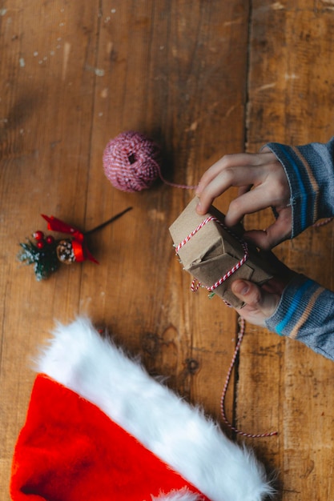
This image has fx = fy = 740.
The distance between the camera and the surface at (55, 307) comes out to 843 mm.
The direct distance between the pink yarn ball seen at (131, 162) and the christmas decoration sprig seen at (58, 248) works out to 129 mm.
The christmas decoration sprig seen at (58, 248) lies at roughly 832 mm from the camera.
The distance separating the santa hat seen at (121, 434) and the gift box seen at (216, 253) is roughly 255 mm.
The Euclidean distance from the surface at (55, 307) to the surface at (266, 243) measures 266 mm.
The distance from the camera to the gift box seen at (216, 253) is 673 mm.
The distance from the surface at (143, 262) to the surface at (114, 302) is 57 mm.
The image puts the santa hat seen at (121, 434) at a depth of 804 mm.
